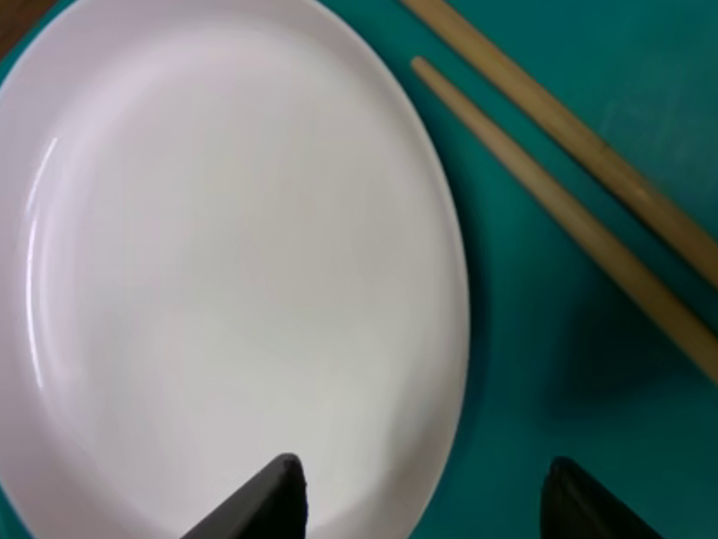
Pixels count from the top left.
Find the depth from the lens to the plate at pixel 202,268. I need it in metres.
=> around 0.183 metres
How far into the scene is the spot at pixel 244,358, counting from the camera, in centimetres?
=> around 17.6 centimetres
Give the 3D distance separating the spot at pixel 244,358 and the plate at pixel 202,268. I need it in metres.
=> around 0.032 metres
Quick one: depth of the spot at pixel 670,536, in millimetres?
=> around 123 millimetres
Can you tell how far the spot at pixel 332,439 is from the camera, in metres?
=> around 0.161 metres
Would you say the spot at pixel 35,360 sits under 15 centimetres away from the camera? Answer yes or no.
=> no
